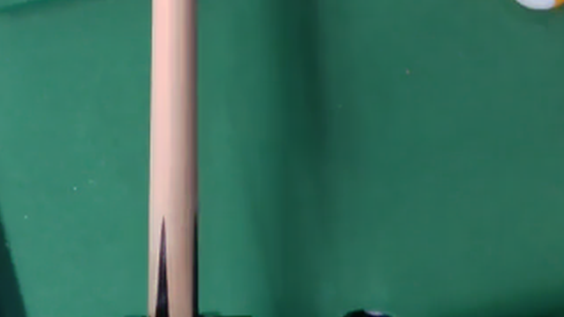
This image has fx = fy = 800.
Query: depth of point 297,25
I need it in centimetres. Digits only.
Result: 31.7
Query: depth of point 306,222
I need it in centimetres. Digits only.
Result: 33.3
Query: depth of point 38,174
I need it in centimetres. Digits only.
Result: 31.8
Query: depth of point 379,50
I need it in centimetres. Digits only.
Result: 32.2
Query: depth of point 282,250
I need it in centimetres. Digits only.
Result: 33.4
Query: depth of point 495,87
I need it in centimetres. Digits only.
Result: 33.0
